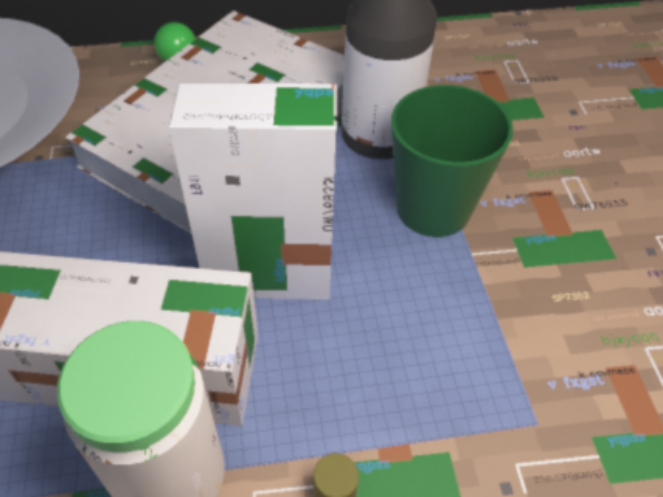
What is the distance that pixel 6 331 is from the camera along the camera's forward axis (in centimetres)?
37.0

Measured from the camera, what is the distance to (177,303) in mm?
385

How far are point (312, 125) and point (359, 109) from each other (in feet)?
0.626

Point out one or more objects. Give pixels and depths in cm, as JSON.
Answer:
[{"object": "cup", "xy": [446, 135], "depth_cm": 51.4}, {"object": "box", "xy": [47, 309], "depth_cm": 38.0}, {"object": "jar", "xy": [143, 423], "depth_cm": 28.5}]

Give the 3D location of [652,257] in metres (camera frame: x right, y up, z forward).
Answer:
(0.236, -0.006, 0.510)

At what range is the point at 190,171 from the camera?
375 mm

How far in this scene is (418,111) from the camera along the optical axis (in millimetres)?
494

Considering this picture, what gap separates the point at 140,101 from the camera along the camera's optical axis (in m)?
0.554

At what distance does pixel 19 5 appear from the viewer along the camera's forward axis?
87.7 centimetres

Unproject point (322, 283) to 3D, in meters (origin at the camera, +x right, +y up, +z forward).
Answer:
(-0.007, -0.024, 0.461)

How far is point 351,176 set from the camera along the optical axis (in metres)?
0.554

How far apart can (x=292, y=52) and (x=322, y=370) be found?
0.303 m

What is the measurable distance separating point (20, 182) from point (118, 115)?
0.100m

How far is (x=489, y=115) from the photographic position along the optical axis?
483 mm

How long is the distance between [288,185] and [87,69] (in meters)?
0.360
